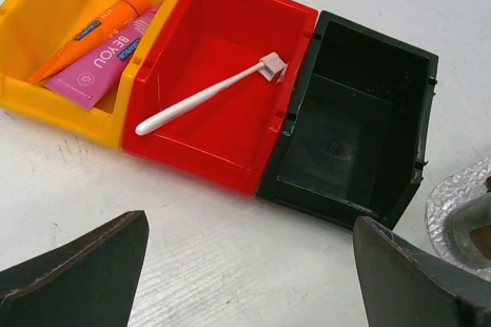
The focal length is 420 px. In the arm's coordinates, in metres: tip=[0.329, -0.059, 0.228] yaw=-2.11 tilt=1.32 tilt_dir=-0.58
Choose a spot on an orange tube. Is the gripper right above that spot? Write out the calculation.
Orange tube: pixel (113, 19)
Going straight down, the gripper lands at: (213, 303)
Error right in the picture ≈ -0.115 m
Error up in the picture ≈ 0.251 m
Picture right, in the arm's axes = (cos(yaw), sin(yaw)) = (cos(-2.11), sin(-2.11)) = (-0.513, -0.858)
Picture up, in the arm's axes = (-sin(yaw), cos(yaw)) = (0.858, -0.513)
Move = error right × picture right + error up × picture up = -0.115 × (-0.513, -0.858) + 0.251 × (0.858, -0.513) = (0.274, -0.030) m
Goal = tip + move = (0.329, -0.059) + (0.274, -0.030) = (0.603, -0.089) m
Length of the move = √(0.274² + (-0.030)²) = 0.276 m
Lined up (within 0.02 m)? 0.276 ≥ 0.02, so no
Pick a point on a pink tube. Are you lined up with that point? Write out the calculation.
Pink tube: pixel (87, 79)
Going straight down, the gripper lands at: (213, 303)
Error right in the picture ≈ -0.123 m
Error up in the picture ≈ 0.175 m
Picture right, in the arm's axes = (cos(yaw), sin(yaw)) = (cos(-2.11), sin(-2.11)) = (-0.513, -0.858)
Picture up, in the arm's axes = (-sin(yaw), cos(yaw)) = (0.858, -0.513)
Move = error right × picture right + error up × picture up = -0.123 × (-0.513, -0.858) + 0.175 × (0.858, -0.513) = (0.213, 0.016) m
Goal = tip + move = (0.329, -0.059) + (0.213, 0.016) = (0.542, -0.043) m
Length of the move = √(0.213² + 0.016²) = 0.214 m
Lined up (within 0.02 m)? 0.214 ≥ 0.02, so no
